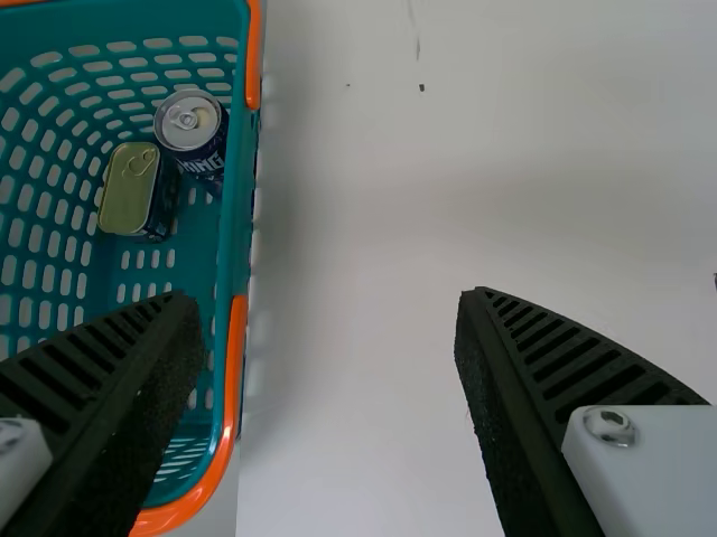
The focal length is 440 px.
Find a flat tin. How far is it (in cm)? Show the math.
Location: (130, 189)
Opposite edges: (131, 235), (149, 142)
Size in pixels = √((149 - 131)² + (235 - 142)²) = 95 px
Physical size ≈ 10.1 cm
Distance from the camera = focal length × physical size / size in pixels = 440 × 10.1 / 95 = 46.8 cm
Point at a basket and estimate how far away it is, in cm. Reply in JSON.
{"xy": [233, 224], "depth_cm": 25.5}
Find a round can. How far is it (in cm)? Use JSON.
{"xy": [192, 121], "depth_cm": 33.5}
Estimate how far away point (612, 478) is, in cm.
5.9
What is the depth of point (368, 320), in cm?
29.9
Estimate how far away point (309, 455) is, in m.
0.282
